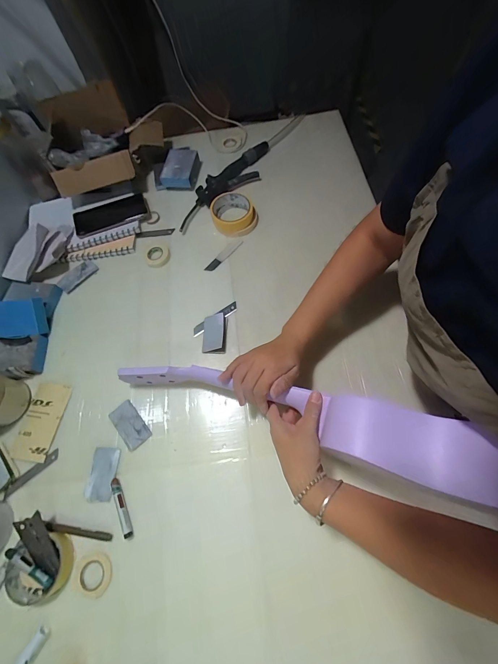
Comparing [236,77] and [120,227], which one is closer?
[120,227]

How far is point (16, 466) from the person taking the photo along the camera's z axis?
467 millimetres

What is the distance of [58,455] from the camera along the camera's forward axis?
0.470 meters

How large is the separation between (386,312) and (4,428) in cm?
69.6

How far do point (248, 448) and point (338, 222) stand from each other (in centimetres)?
73.5

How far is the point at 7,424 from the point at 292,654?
1.804 ft

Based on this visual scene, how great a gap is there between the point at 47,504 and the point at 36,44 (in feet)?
2.842

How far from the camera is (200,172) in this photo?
680mm

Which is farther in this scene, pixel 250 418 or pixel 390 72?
pixel 390 72

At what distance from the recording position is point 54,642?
37.2 centimetres

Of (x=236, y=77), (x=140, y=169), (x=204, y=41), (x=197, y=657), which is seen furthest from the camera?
(x=236, y=77)

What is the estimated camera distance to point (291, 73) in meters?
1.139

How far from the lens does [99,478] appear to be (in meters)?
0.443

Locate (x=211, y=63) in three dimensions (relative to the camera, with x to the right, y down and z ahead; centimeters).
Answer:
(-8.3, -59.4, 63.5)

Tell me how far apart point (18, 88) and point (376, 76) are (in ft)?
4.940

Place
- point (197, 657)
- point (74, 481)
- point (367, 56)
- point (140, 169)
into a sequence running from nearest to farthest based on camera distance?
point (197, 657), point (74, 481), point (140, 169), point (367, 56)

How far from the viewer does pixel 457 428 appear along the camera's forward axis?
0.283m

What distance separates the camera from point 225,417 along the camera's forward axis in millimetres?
473

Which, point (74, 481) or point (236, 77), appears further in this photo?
point (236, 77)

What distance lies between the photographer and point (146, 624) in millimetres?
373

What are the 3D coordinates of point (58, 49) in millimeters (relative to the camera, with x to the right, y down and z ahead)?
(-399, -593, 603)

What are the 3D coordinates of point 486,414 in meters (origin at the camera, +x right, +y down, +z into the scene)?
(0.189, 0.065, 0.229)

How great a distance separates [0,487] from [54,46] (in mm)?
846
